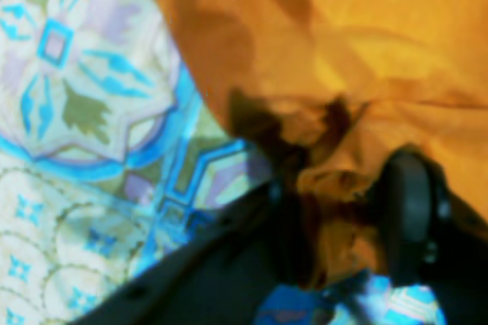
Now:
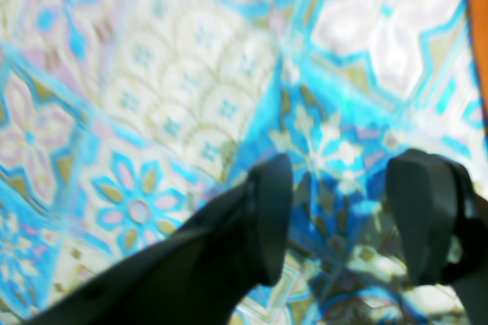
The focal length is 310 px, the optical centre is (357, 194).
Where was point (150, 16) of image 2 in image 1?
out of view
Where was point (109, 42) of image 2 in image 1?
out of view
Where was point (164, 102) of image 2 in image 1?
out of view
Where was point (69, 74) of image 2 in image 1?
out of view
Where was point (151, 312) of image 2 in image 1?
on the gripper
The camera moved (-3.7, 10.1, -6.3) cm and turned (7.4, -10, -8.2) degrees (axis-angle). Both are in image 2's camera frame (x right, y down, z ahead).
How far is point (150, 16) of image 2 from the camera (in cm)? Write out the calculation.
Same point in image 1: out of view, so can't triangulate
Depth ≈ 18.5 cm
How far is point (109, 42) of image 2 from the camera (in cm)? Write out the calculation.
Same point in image 1: out of view, so can't triangulate
Depth ≈ 19.2 cm
